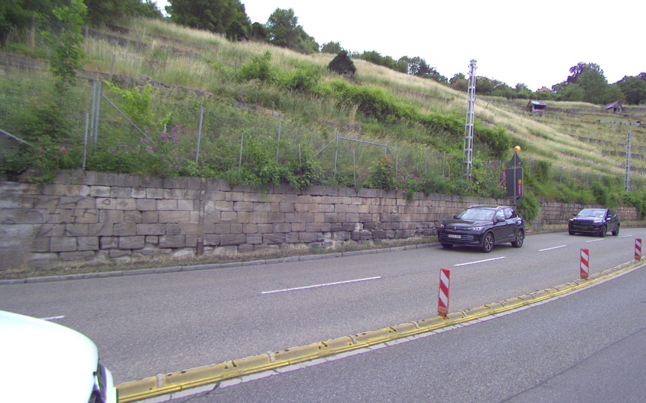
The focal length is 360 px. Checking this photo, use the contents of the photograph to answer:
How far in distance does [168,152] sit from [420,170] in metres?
11.3

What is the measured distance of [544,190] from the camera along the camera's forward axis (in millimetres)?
24848

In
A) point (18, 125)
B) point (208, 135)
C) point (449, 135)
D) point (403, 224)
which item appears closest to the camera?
point (18, 125)

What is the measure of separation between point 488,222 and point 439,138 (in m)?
12.2

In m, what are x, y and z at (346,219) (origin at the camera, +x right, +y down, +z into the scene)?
(0.79, 0.59, 12.52)

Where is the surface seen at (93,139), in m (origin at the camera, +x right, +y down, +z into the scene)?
(-5.85, -1.52, 9.40)

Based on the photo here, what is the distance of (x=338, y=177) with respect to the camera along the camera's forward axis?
12509 mm

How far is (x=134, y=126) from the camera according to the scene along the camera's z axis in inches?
387

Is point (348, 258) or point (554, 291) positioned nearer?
point (554, 291)

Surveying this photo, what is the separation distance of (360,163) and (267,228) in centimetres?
562

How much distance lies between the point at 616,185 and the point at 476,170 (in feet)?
74.7

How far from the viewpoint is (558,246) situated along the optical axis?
14.5 m

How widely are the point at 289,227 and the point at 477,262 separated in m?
5.60

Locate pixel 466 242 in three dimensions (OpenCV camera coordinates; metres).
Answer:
(5.99, 1.65, 15.20)

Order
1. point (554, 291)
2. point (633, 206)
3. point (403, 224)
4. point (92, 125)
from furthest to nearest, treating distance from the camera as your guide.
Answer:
point (633, 206)
point (403, 224)
point (92, 125)
point (554, 291)

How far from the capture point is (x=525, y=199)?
76.0ft

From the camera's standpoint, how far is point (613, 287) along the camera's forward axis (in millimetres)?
7266

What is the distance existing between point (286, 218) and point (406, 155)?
30.1 feet

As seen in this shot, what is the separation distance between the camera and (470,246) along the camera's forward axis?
13963 millimetres

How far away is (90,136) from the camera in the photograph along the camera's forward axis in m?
9.61

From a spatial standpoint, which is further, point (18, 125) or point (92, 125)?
point (92, 125)

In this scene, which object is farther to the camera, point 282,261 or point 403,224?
point 403,224

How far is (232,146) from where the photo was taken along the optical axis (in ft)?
40.4
